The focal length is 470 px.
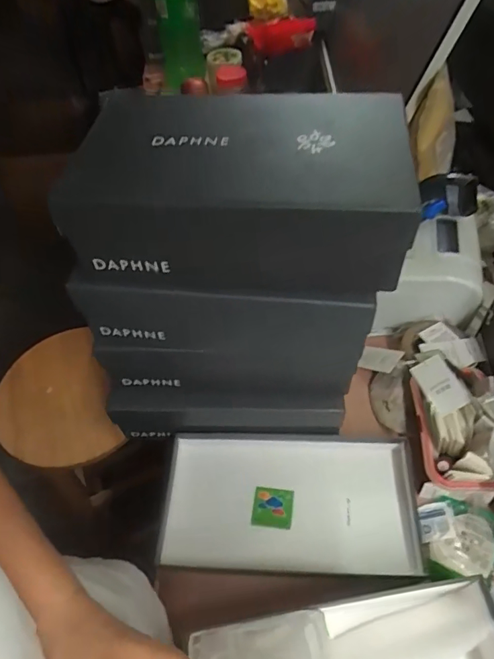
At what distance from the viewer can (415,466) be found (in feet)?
1.973

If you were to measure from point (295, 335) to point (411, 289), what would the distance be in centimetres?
26.8

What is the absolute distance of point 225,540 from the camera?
570 millimetres

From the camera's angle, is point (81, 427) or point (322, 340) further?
point (81, 427)

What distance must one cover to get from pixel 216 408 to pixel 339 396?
153 millimetres

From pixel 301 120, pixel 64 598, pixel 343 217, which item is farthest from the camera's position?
pixel 301 120

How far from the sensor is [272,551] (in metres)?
0.559

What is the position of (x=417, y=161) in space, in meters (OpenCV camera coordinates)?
(0.269, -0.266, 0.738)

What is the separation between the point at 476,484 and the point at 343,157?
404mm

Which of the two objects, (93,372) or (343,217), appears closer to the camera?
(343,217)

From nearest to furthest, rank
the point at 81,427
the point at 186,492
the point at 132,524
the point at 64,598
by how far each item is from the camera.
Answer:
the point at 64,598 < the point at 186,492 < the point at 81,427 < the point at 132,524

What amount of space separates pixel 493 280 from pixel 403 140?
19.12 inches

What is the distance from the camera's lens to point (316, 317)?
0.449m

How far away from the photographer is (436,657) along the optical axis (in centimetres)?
43.3

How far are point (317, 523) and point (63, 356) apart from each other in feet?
1.781

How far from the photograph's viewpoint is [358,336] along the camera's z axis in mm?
464

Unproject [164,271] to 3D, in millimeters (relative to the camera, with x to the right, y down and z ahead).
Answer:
(-78, -54, 437)

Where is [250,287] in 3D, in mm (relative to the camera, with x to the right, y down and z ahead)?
(3, -39, 430)

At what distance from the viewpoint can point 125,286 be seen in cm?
45.0

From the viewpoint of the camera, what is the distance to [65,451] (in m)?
0.761

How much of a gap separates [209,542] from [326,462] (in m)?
0.179

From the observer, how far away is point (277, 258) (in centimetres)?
39.9

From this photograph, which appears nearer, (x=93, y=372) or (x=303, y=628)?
(x=303, y=628)
